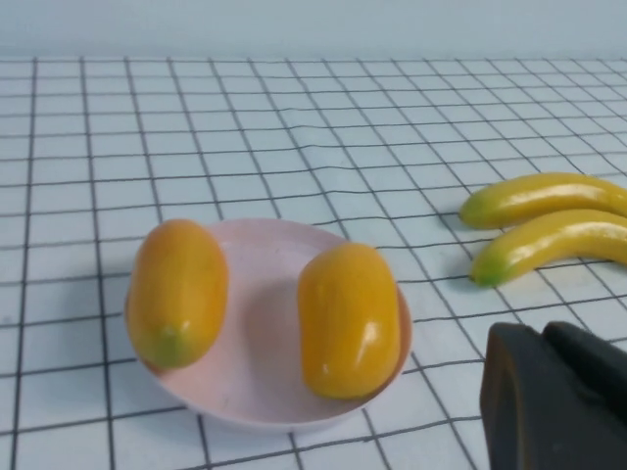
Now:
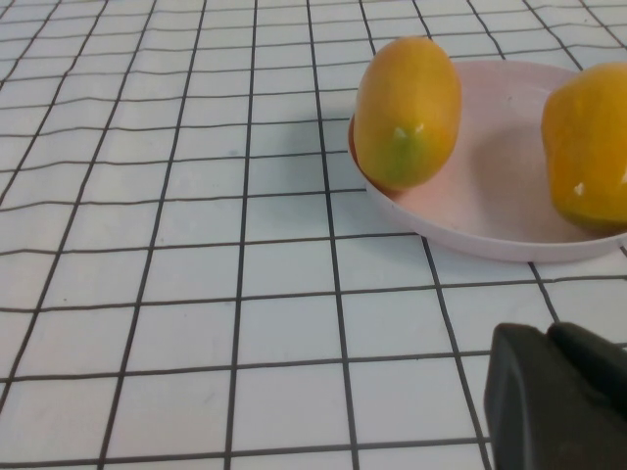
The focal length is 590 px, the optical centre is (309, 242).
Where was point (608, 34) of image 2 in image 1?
[360, 178]
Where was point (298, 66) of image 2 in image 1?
[77, 210]
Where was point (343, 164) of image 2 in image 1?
[122, 329]
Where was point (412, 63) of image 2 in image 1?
[180, 256]
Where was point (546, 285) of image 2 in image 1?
[301, 454]
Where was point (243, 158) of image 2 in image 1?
[17, 326]
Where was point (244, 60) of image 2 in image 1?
[18, 201]
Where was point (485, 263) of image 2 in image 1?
[251, 436]
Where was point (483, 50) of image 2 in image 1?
[255, 194]
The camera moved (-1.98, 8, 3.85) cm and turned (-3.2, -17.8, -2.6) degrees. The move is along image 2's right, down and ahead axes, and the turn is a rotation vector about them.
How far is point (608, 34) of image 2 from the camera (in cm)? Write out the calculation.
Match in image 1: (360, 178)
Lens distortion: small
With the camera's turn undone = (360, 178) rotated by (3.2, 17.8, 2.6) degrees = (562, 145)
Parallax in y = 145 - 34 = 111 px
Pixels from centre = 145 - 242 = -97 px
Depth = (focal length * move down - pixels from centre * move ahead) / parallax = (590 * 8 - (-97) * 3.85) / 111 = (4720 - (-373.45)) / 111 = 5093.45 / 111 = 45.9 cm
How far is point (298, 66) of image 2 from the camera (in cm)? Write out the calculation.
Match in image 1: (77, 210)
Lens distortion: small
With the camera's turn undone = (77, 210) rotated by (3.2, 17.8, 2.6) degrees = (273, 174)
Parallax in y = 174 - 66 = 108 px
Pixels from centre = 174 - 242 = -68 px
Depth = (focal length * move down - pixels from centre * move ahead) / parallax = (590 * 8 - (-68) * 3.85) / 108 = (4720 - (-261.8)) / 108 = 4981.8 / 108 = 46.1 cm
